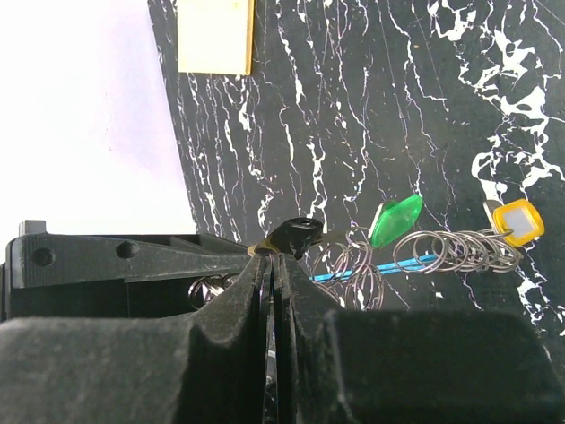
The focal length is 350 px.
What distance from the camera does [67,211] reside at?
62.6 cm

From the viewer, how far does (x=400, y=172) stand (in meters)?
0.337

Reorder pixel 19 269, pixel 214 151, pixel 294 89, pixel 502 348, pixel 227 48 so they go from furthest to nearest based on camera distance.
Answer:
pixel 214 151
pixel 227 48
pixel 294 89
pixel 19 269
pixel 502 348

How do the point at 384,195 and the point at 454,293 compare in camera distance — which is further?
the point at 384,195

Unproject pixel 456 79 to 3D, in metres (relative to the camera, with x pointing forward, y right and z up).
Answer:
(0.284, 0.141, 0.107)

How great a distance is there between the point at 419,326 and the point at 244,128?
0.519 m

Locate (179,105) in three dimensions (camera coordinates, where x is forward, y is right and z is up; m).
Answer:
(0.692, -0.202, 0.210)

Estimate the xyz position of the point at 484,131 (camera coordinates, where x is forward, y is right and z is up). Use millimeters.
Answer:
(274, 158, 63)

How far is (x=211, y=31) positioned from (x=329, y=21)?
9.48 inches

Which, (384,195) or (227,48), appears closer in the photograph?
(384,195)

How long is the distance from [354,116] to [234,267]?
25.7 cm

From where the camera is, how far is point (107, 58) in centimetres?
69.2

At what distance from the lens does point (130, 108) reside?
0.708m

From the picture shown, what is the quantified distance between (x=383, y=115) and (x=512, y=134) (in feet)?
0.380

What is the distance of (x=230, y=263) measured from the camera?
167 mm

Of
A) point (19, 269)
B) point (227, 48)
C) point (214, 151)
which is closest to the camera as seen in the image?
point (19, 269)

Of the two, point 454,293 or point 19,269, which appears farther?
point 454,293

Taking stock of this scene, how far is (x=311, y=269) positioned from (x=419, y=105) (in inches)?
8.89

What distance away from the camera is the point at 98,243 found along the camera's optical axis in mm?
156

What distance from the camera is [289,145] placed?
0.457 meters

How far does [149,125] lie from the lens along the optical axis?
2.386 ft

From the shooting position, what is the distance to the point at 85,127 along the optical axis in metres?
0.656

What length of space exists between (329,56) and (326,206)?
167mm
